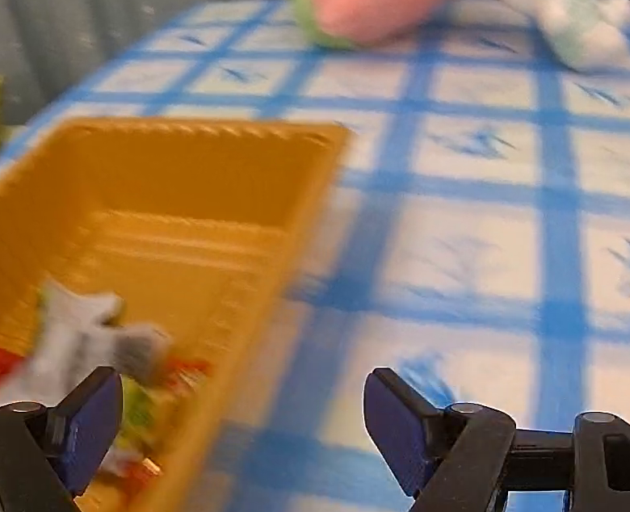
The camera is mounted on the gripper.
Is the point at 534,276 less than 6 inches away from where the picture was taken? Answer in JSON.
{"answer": false}
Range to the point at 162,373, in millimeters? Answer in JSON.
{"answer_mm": 290}
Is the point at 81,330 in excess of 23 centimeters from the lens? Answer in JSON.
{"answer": true}
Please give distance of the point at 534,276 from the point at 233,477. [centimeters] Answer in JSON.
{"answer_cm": 19.6}
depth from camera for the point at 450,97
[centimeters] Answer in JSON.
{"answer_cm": 50.2}
